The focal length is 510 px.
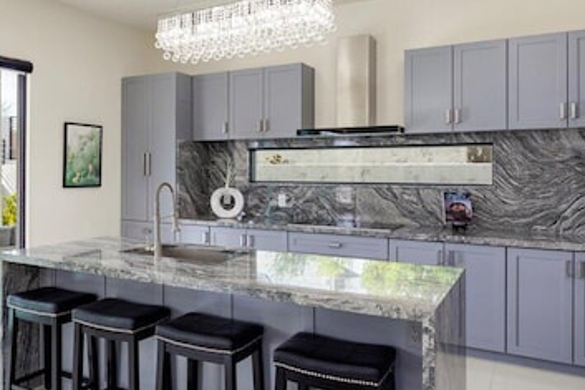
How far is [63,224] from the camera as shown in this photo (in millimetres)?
4729

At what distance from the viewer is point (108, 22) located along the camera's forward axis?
5266mm

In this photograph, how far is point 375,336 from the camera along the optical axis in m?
2.29

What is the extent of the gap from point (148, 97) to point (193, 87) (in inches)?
19.5

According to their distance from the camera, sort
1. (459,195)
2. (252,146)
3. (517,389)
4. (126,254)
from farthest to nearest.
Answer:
1. (252,146)
2. (459,195)
3. (517,389)
4. (126,254)

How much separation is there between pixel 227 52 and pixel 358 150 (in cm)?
223

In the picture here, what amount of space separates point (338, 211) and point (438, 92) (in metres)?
1.44

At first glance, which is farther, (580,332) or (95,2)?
(95,2)

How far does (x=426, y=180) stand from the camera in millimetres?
4794

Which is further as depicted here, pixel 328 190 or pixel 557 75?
pixel 328 190

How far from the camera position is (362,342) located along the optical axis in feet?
7.51

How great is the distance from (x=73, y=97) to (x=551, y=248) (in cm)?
431

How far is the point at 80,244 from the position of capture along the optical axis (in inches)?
124

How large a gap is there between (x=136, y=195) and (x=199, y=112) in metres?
1.14

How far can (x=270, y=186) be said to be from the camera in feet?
17.7

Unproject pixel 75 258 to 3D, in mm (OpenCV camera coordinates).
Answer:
(-1203, 348, 2676)

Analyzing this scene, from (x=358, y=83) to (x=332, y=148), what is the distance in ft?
2.46

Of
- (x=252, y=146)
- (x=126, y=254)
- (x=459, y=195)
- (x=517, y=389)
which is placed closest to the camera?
(x=126, y=254)

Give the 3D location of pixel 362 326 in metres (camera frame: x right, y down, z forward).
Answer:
(0.29, 0.58, 2.31)

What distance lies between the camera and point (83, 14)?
494 cm

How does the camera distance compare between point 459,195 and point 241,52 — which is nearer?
point 241,52

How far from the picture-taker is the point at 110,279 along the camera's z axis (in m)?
2.93

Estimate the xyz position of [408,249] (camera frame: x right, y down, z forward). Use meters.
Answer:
(0.90, 0.43, 4.21)
